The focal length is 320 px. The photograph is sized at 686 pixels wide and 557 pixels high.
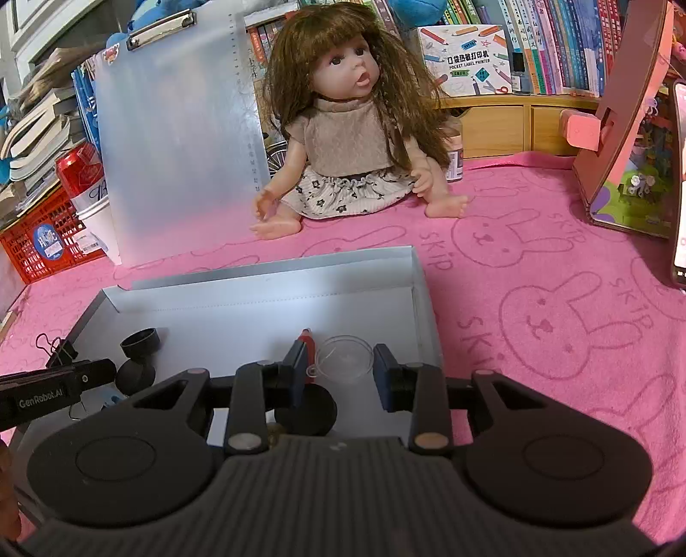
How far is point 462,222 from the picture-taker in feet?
0.923

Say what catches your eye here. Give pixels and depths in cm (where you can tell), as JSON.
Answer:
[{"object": "doll", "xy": [347, 129], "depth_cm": 29.5}, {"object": "red crayon", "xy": [307, 343]}, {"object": "black binder clip", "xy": [62, 349]}, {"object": "translucent clipboard", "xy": [176, 142], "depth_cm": 32.9}, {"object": "shallow white box", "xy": [266, 300], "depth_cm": 23.9}, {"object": "black cup-shaped cap", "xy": [140, 341], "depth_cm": 20.9}]

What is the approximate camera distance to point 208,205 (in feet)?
1.133

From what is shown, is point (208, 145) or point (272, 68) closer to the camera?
point (272, 68)

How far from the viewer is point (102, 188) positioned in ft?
1.076

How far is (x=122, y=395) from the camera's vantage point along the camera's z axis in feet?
0.584

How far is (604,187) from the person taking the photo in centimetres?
20.7

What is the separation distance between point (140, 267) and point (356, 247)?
280 millimetres

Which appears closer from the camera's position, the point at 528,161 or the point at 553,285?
the point at 553,285

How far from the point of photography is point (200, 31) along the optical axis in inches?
11.25

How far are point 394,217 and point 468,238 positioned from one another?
8.0cm

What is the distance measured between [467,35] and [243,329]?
409 mm

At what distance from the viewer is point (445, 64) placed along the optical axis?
1.035ft

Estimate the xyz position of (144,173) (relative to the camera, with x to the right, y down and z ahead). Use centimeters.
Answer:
(-24.4, -12.5, 33.4)

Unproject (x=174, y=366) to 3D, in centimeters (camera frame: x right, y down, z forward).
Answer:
(-12.0, 6.8, 20.5)

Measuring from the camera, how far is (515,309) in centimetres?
19.1

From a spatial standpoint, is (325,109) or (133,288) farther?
(325,109)

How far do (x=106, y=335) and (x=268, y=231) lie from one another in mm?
202
